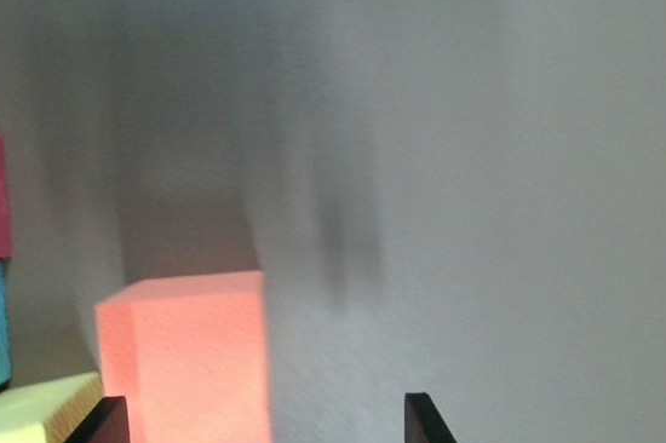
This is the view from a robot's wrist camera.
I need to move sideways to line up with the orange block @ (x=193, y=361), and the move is 3 centimeters to the left.
